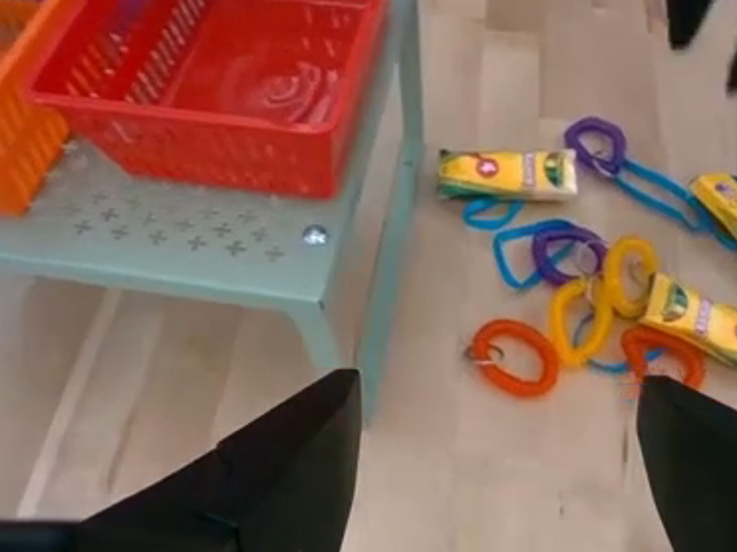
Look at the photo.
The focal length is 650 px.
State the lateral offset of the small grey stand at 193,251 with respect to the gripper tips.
106mm left
